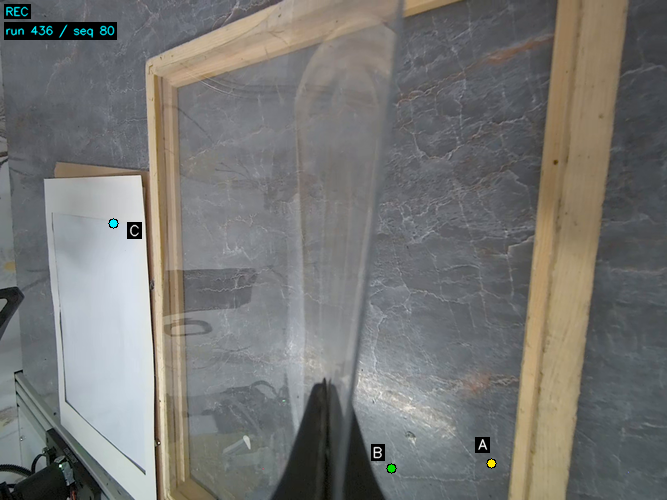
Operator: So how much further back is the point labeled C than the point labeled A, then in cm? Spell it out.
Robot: eighteen centimetres
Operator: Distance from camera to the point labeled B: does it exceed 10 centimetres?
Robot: yep
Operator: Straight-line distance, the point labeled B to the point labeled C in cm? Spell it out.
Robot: thirty-nine centimetres
